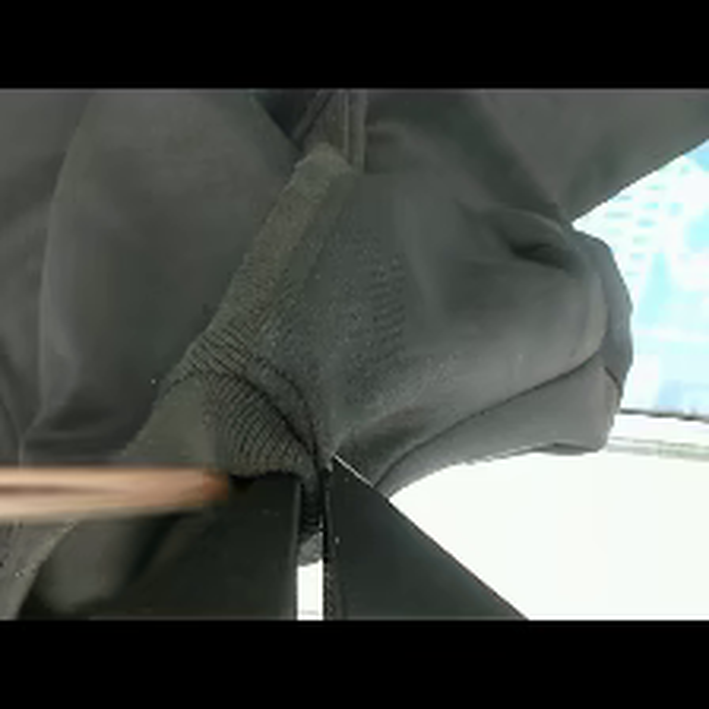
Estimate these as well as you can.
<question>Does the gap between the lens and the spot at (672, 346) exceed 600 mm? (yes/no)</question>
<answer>No</answer>
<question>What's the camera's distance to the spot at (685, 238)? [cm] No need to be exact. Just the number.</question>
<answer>35</answer>
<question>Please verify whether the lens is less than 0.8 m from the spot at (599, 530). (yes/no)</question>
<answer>Yes</answer>
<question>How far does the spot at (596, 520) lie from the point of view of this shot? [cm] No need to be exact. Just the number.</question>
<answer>41</answer>
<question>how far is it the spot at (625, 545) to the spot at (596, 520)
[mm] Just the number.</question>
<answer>23</answer>
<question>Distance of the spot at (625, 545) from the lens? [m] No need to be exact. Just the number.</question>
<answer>0.41</answer>
